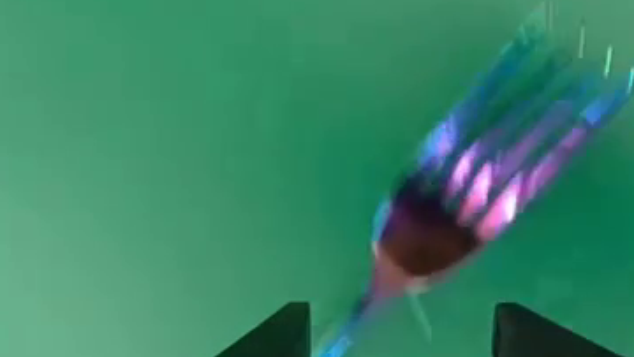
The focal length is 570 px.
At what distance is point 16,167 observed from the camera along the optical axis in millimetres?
162

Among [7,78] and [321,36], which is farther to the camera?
[7,78]

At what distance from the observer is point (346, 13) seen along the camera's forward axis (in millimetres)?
126

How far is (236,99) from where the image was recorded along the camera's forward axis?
0.453 feet

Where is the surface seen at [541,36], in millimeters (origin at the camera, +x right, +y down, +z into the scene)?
(45, -29, 115)

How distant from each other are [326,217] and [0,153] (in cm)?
9.4

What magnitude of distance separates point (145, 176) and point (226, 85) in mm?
33

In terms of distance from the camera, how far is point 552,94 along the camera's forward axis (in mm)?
116

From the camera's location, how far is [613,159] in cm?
11.4

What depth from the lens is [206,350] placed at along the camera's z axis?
15.4cm

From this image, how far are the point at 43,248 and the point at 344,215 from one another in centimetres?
8.9

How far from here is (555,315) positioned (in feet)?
0.403

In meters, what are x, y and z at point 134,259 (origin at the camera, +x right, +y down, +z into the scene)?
(-0.049, 0.022, 0.155)

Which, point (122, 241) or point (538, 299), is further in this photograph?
point (122, 241)

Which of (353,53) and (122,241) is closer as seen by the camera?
(353,53)

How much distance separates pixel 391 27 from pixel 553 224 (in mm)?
55

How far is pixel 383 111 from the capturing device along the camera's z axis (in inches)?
5.02

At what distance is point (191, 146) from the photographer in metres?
0.144

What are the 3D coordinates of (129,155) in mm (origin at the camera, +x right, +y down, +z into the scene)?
(-48, -6, 150)

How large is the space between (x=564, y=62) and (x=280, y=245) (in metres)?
0.076

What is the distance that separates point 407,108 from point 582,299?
0.057 metres
